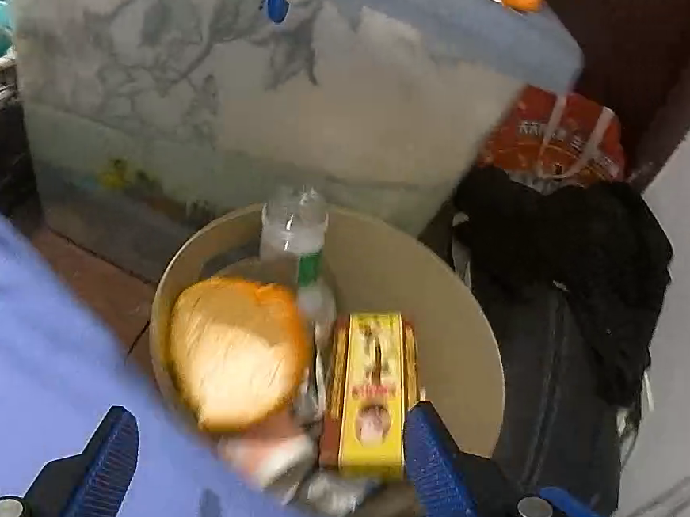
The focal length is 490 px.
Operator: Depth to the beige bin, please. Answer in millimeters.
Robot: 308 mm
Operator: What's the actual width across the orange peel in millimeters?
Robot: 77 mm
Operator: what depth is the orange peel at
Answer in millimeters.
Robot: 254 mm
